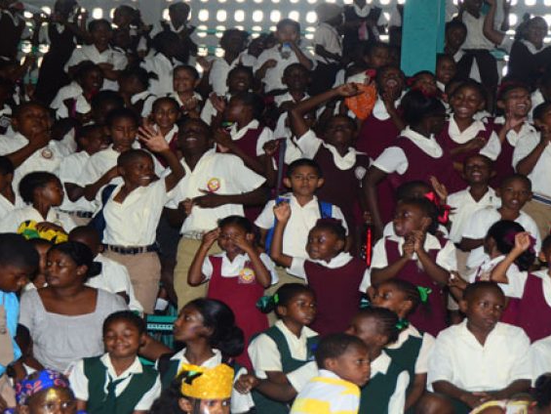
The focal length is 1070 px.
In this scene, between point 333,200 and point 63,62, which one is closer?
point 333,200

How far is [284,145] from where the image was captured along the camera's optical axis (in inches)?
313

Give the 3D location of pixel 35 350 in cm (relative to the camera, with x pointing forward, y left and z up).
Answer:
(587, 131, -78)

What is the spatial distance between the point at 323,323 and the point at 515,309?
3.84 feet

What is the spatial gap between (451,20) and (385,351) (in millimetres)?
6579

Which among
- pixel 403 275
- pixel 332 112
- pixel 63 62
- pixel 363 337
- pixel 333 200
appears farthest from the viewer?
pixel 63 62

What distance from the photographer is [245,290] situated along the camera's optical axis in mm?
6669

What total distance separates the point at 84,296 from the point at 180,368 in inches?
30.4

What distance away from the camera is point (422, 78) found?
877 cm

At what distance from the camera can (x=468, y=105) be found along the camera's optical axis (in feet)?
26.8

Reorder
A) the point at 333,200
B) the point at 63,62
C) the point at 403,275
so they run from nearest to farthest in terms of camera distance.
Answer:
the point at 403,275 → the point at 333,200 → the point at 63,62

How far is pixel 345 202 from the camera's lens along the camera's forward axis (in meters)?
7.94

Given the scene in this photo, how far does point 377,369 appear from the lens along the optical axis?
578 centimetres

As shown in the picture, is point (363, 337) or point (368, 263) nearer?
point (363, 337)

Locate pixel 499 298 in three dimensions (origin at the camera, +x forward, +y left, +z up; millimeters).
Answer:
(5944, -1254, -510)

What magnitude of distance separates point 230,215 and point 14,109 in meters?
3.21

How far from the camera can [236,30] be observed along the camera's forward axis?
12.0 m

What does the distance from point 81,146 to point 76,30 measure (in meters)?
3.38

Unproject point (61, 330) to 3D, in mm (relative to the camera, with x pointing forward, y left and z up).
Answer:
(5844, 1158, -669)

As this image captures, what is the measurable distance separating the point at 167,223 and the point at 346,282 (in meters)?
1.97

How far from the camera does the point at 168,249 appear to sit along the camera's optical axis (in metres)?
8.12

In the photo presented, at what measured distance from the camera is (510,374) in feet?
19.4
